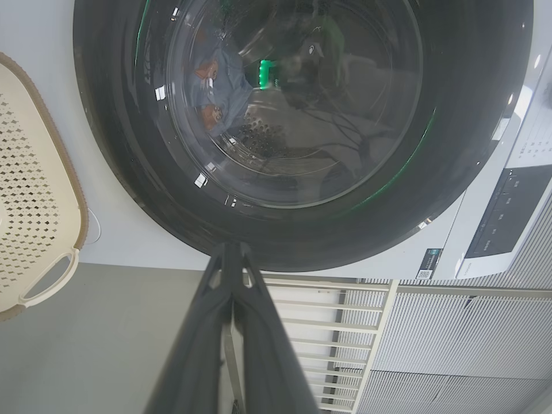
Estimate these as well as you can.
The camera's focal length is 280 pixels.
Input: Depth reading at point (246, 223)? Answer in a sentence.
Output: That's 38.0 cm.
Input: Depth reading at point (337, 49)? Answer in a sentence.
Output: That's 31.2 cm.
Input: Depth reading at point (545, 171)? Answer in a sentence.
Output: That's 36.7 cm.
Input: Depth reading at point (494, 167)? Answer in a sentence.
Output: That's 36.2 cm.
Input: Depth reading at point (425, 33)? Answer in a sentence.
Output: That's 27.8 cm.
